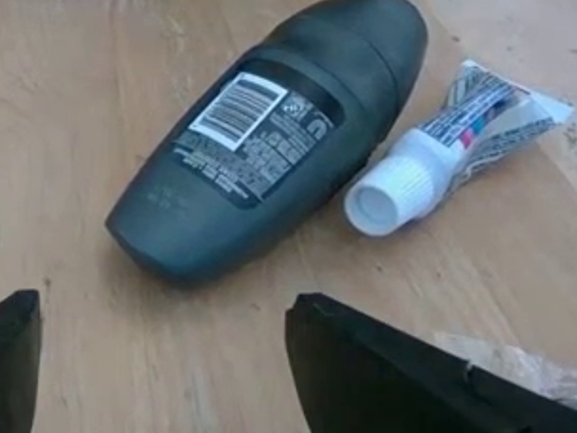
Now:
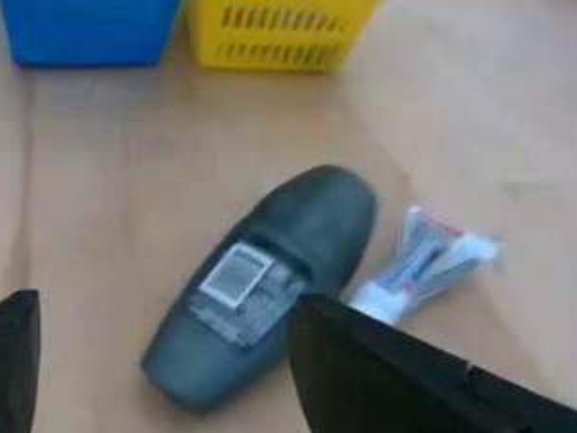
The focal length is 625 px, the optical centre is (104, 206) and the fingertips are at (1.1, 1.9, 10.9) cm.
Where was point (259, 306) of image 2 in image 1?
[268, 147]
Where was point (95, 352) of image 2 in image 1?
[54, 213]
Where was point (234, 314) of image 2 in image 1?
[235, 157]
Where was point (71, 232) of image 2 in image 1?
[33, 83]
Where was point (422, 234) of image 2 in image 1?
[481, 84]
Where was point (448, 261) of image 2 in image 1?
[515, 117]
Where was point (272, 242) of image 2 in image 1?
[290, 70]
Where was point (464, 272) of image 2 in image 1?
[531, 136]
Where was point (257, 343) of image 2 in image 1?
[263, 194]
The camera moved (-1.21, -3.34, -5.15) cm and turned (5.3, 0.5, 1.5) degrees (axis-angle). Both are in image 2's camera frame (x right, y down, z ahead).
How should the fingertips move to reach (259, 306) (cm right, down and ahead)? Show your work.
Same point in image 1: (268, 147)
Lens distortion: small
Corrected for the turn = (268, 147) rotated by (-5.3, -0.5, -1.5) degrees = (261, 201)
Disparity in y = 201 − 306 = -105 px
Pixels from centre = 201 − 206 = -5 px
Depth = (focal length × move down − pixels from centre × move ahead) ÷ disparity = (625 × (-3.34) − (-5) × (-5.15)) ÷ (-105) = (-2087.5 − 25.75) ÷ (-105) = -2113.25 ÷ (-105) = 20.1 cm
Right of the camera = (x − centre x) × depth ÷ focal length = (259 − 104) × 20.1 ÷ 625 = 5.0 cm
Down from the camera = (y − centre y) × depth ÷ focal length = (306 − 206) × 20.1 ÷ 625 = 3.2 cm
From the fingertips = (right, down, depth) − fingertips = (5.0, 3.2, 20.1) − (1.1, 1.9, 10.9) = (3.9, 1.3, 9.2) cm
Between the fingers? no
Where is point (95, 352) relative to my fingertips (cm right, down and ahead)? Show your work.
Same point in image 1: (54, 213)
Lens distortion: small
Corrected for the turn = (54, 213) rotated by (-5.3, -0.5, -1.5) degrees = (49, 272)
Disparity in y = 272 − 352 = -80 px
Pixels from centre = 272 − 206 = 66 px
Depth = (focal length × move down − pixels from centre × move ahead) ÷ disparity = (625 × (-3.34) − 66 × (-5.15)) ÷ (-80) = (-2087.5 − (-339.9)) ÷ (-80) = -1747.6 ÷ (-80) = 21.8 cm
Right of the camera = (x − centre x) × depth ÷ focal length = (95 − 104) × 21.8 ÷ 625 = -0.3 cm
Down from the camera = (y − centre y) × depth ÷ focal length = (352 − 206) × 21.8 ÷ 625 = 5.1 cm
From the fingertips = (right, down, depth) − fingertips = (-0.3, 5.1, 21.8) − (1.1, 1.9, 10.9) = (-1.4, 3.2, 10.9) cm
Between the fingers? no
